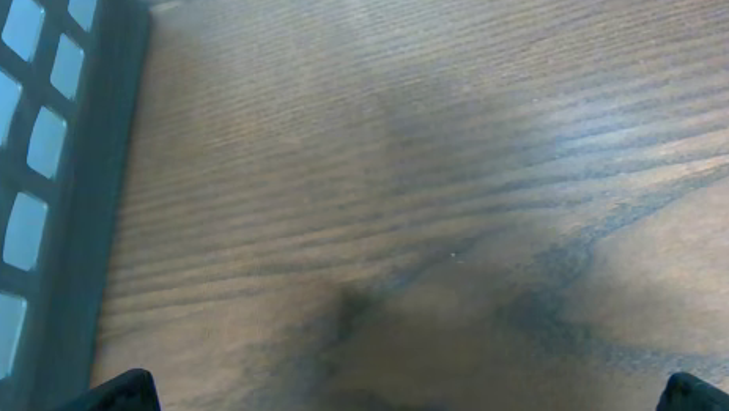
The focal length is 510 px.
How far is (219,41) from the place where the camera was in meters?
0.272

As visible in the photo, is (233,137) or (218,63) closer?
(233,137)

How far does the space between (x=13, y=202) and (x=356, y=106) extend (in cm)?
13.2

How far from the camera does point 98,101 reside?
0.795 ft

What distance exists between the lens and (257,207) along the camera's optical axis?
0.225 m

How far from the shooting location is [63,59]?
0.216 metres

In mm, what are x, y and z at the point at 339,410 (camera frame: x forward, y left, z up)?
(181, 9, -73)

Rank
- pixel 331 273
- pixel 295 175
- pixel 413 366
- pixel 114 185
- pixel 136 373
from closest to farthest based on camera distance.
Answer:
pixel 136 373
pixel 413 366
pixel 331 273
pixel 295 175
pixel 114 185

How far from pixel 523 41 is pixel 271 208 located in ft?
0.429

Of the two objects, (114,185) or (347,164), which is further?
(114,185)

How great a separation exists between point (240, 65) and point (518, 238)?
0.534 ft

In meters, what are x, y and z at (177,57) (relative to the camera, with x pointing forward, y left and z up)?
(0.277, 0.097, 0.077)

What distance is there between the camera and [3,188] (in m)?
0.179

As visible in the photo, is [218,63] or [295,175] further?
[218,63]

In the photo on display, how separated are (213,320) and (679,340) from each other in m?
0.171

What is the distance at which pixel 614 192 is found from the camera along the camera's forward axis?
0.597ft

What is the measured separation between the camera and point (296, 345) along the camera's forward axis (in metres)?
0.195

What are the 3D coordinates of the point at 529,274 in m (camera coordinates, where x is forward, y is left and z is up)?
(0.180, -0.060, -0.025)

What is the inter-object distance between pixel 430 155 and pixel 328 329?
81mm

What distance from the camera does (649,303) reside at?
0.538 feet

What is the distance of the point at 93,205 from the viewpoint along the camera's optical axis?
23.2cm

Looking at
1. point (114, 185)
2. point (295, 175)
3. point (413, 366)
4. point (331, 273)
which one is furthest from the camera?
point (114, 185)

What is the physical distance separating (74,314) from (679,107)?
0.824ft
